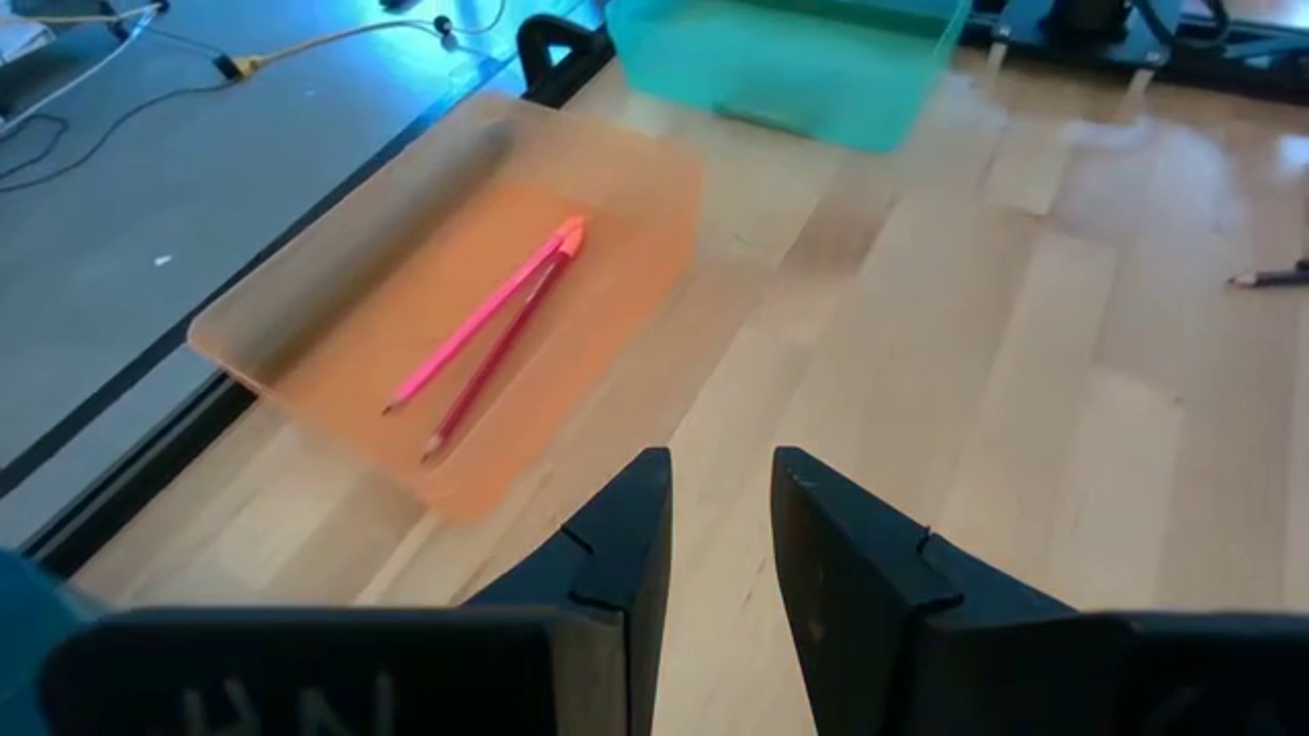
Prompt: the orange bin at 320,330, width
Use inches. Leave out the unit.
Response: 10.1

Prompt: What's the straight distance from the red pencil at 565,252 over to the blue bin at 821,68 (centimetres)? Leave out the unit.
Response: 22.7

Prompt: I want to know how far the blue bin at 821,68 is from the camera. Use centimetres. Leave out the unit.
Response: 47.2

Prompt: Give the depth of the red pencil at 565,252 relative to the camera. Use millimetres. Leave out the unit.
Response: 448

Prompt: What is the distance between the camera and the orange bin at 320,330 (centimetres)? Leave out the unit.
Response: 42.4

